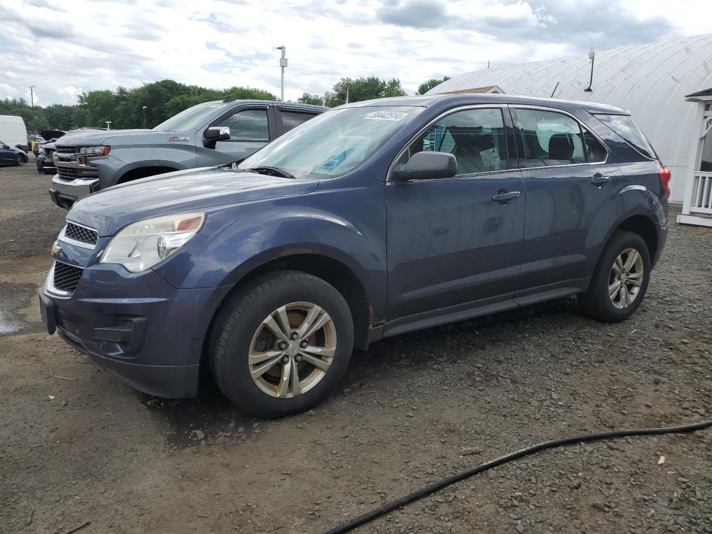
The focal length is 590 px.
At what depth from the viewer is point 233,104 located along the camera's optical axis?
812cm

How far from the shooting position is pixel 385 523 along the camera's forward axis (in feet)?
7.98

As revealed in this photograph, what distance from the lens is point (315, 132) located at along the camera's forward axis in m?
4.22

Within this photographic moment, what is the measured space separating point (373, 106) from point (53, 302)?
2.45 m

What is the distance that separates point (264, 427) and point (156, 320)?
85cm

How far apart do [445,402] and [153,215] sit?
197cm

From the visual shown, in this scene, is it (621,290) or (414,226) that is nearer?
(414,226)

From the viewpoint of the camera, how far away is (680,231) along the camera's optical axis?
40.0ft

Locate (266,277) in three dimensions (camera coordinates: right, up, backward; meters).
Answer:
(-0.48, -0.05, -3.12)

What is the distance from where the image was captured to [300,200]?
3.26 m

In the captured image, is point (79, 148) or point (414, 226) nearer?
point (414, 226)

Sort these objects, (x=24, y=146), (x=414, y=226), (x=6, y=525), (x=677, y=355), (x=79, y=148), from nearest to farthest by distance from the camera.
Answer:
(x=6, y=525)
(x=414, y=226)
(x=677, y=355)
(x=79, y=148)
(x=24, y=146)

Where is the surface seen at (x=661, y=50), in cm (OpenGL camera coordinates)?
(1202, 851, -2311)

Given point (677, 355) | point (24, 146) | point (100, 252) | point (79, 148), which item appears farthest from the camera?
point (24, 146)

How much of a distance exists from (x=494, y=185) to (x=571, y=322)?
171 cm

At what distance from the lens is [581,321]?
198 inches

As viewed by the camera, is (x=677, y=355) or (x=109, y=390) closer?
(x=109, y=390)

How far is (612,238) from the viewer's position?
15.6ft

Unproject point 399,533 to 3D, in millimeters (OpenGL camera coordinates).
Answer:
(174, -1075, -2369)

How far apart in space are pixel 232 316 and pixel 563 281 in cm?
269

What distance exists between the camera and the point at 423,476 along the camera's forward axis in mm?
2748

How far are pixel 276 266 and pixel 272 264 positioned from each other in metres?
0.04

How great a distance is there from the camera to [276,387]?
3195 millimetres
